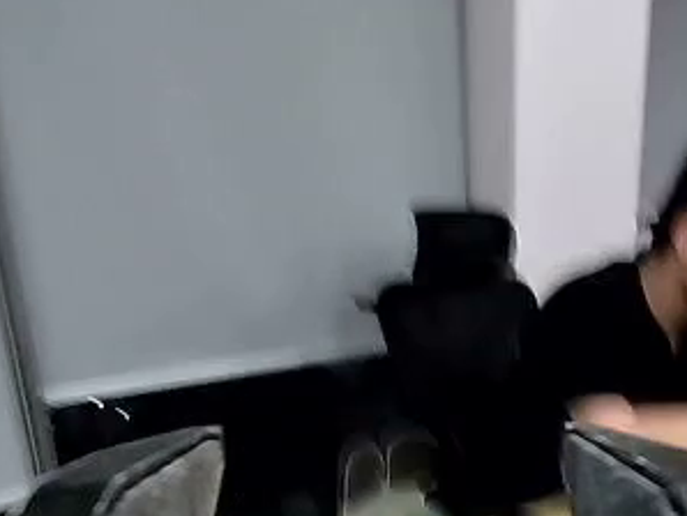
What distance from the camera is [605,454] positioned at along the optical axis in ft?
0.265

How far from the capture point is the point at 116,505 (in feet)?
0.226

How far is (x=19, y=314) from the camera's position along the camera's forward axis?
4.266ft

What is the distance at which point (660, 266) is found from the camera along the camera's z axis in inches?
39.23

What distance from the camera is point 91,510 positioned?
0.068 m

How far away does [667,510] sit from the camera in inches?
2.54

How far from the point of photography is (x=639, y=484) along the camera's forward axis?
70 mm
